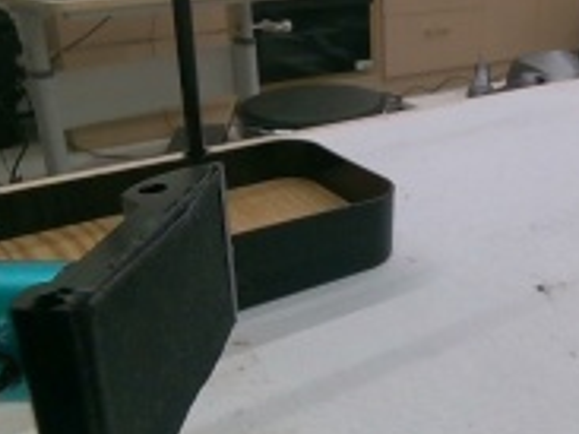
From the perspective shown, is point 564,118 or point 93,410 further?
point 564,118

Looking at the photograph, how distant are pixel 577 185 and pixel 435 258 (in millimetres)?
119

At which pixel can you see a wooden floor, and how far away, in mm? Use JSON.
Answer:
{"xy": [270, 201], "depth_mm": 344}

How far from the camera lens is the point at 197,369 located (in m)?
0.091

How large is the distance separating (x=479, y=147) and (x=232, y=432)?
273mm

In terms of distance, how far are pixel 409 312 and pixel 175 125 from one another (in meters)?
2.572

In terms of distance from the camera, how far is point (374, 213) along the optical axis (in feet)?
0.897

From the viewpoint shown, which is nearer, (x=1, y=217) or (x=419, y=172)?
(x=1, y=217)

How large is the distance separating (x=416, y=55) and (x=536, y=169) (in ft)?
9.535

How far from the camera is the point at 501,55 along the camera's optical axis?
3.355 meters

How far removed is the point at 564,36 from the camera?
3.480 meters

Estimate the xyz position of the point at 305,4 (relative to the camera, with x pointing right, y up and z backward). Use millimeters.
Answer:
(70, 891, -2882)

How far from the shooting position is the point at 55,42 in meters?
2.541

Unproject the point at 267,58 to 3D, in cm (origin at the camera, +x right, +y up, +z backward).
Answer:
(-8.4, 66.2, -290.8)

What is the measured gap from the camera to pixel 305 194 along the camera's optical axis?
345 mm

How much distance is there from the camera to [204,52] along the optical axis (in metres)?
2.063

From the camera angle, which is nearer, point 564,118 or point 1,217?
point 1,217

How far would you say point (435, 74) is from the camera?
323.3 centimetres
